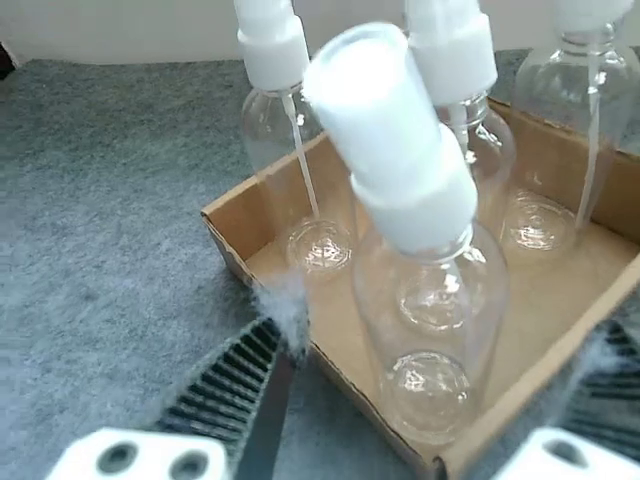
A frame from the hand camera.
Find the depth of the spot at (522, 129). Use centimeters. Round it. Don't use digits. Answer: nineteen centimetres
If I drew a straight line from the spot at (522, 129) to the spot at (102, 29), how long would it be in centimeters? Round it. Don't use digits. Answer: forty centimetres
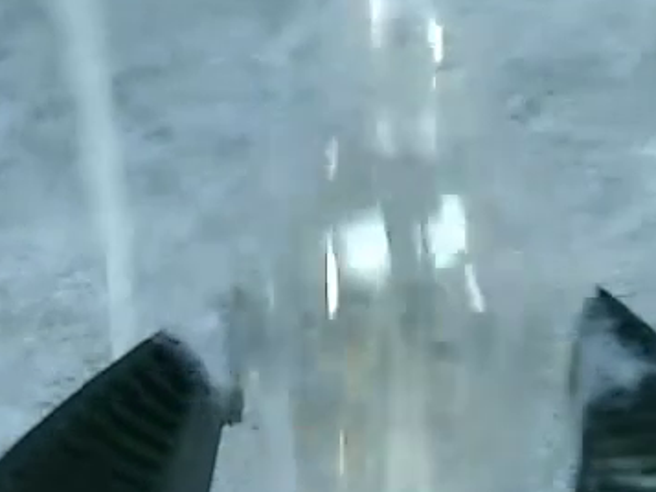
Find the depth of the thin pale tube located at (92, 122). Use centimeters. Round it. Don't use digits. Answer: twelve centimetres
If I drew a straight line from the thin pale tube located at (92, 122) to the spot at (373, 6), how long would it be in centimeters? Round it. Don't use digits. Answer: four centimetres
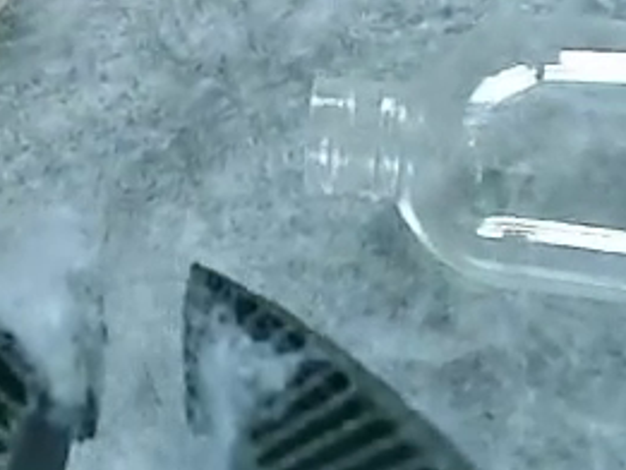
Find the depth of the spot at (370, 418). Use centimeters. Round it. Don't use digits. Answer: eleven centimetres
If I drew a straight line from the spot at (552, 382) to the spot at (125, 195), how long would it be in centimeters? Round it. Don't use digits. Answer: eight centimetres
